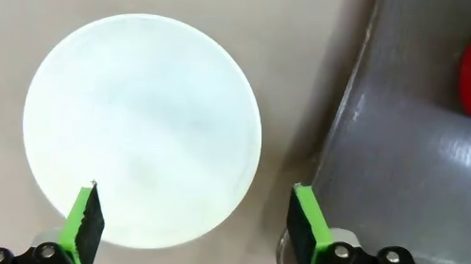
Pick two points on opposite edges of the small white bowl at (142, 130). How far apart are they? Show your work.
Actual size ≈ 11.2 cm
Edges: (40, 67), (246, 193)
Size in pixels = √((246 − 40)² + (193 − 67)²) = 241 px
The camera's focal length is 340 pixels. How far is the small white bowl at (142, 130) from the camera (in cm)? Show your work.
Distance = focal length × actual size / size in pixels = 340 × 11.2 / 241 = 15.8 cm
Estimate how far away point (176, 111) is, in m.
0.153
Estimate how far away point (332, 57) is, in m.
0.190
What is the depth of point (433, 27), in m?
0.180
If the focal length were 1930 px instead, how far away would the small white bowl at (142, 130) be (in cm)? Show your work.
Distance = focal length × actual size / size in pixels = 1930 × 11.2 / 241 = 89.7 cm
